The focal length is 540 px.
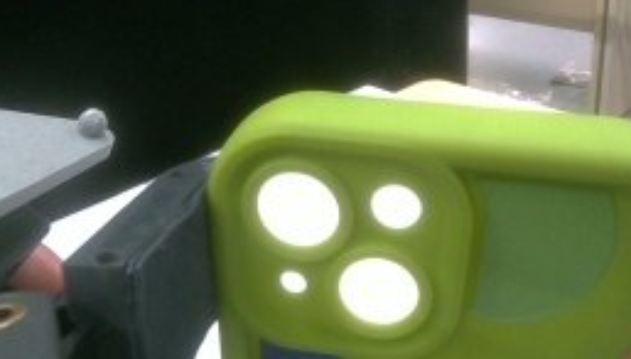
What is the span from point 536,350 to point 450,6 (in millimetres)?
1412

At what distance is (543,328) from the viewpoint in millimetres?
74

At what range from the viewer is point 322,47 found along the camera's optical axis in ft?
4.980

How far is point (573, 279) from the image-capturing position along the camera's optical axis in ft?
0.231

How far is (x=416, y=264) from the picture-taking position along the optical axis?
73 millimetres

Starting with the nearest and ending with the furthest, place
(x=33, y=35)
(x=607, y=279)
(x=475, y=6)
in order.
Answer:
(x=607, y=279)
(x=33, y=35)
(x=475, y=6)

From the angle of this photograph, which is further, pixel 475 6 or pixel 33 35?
pixel 475 6

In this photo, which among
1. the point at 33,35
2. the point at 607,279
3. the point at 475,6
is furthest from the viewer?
the point at 475,6

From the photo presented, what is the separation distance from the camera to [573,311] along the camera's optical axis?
7.2cm

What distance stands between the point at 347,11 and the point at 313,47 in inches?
6.65

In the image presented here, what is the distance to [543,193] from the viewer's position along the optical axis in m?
0.068

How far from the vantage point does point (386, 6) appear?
1.508 metres

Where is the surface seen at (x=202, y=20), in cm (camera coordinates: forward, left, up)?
(120.7, 24.6, 35.3)

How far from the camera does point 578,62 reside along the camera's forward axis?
213.6cm

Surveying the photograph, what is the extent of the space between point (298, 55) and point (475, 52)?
1.302m

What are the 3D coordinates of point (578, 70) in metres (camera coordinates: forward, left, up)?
(2.067, -1.087, 0.451)

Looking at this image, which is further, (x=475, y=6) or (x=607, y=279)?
(x=475, y=6)

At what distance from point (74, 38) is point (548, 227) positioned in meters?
1.084

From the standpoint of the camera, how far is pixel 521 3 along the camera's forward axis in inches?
67.55

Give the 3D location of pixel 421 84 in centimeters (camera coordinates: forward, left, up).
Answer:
(61.1, -12.4, 11.1)

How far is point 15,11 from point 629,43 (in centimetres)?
155.4
